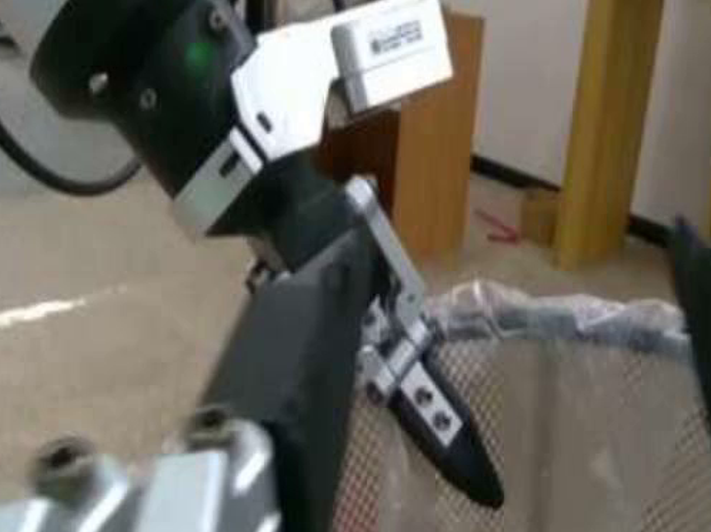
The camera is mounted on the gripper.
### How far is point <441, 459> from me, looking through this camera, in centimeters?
27.9 cm

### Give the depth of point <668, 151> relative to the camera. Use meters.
1.990 m

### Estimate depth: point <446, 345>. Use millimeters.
283 mm

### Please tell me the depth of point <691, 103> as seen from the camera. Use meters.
1.925 m

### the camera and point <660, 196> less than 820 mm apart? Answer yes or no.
no

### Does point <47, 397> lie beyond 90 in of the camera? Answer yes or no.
no

